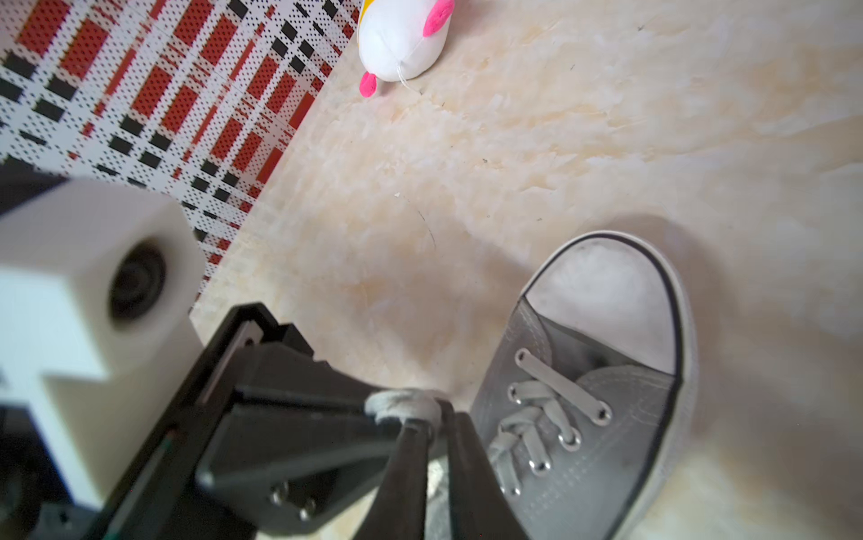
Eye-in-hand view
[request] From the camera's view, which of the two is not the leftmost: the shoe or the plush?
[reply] The shoe
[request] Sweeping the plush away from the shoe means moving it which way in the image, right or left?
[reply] Left
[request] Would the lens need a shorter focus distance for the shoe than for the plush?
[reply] Yes
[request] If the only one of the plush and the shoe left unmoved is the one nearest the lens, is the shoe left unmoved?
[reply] Yes
